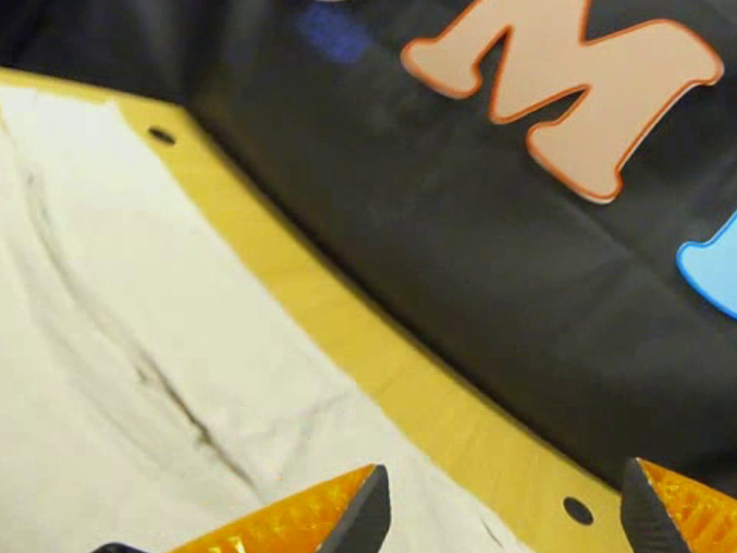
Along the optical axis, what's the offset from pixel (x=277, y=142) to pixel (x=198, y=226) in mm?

About -95 millimetres.

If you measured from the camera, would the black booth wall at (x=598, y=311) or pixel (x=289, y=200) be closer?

The black booth wall at (x=598, y=311) is closest.

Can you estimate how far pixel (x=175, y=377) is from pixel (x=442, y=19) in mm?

Around 549 millimetres, point to point.

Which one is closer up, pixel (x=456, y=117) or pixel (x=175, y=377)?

Pixel (x=175, y=377) is the nearer one.

